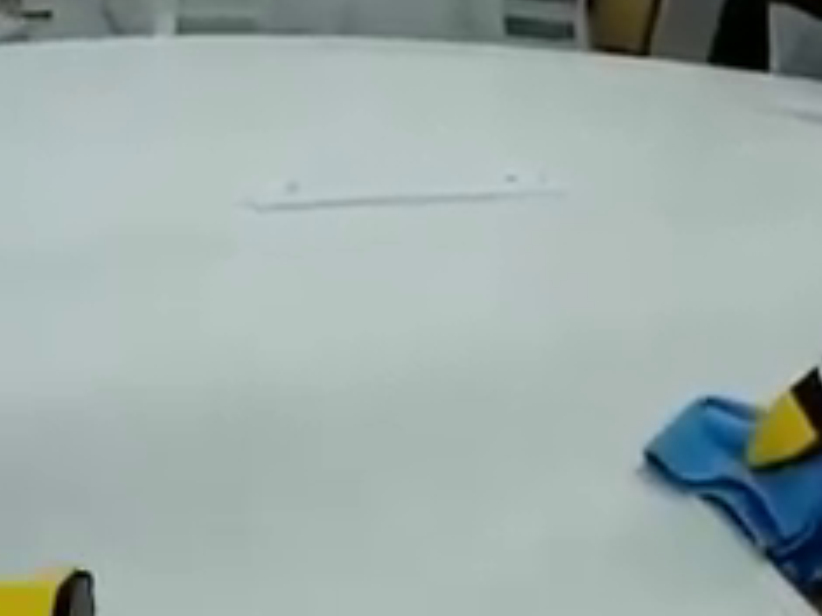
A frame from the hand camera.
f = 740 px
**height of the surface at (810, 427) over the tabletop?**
6.2 centimetres

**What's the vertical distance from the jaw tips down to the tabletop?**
13.2 centimetres

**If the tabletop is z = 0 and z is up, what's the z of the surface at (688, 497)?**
0.0 centimetres

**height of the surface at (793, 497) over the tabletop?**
2.9 centimetres

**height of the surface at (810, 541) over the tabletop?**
1.9 centimetres

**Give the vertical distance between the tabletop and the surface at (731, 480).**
2.2 centimetres

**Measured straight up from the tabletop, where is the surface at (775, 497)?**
2.6 centimetres

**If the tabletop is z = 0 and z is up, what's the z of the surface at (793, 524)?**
2.3 centimetres

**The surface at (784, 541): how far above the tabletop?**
1.6 centimetres

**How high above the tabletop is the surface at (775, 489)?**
2.7 centimetres

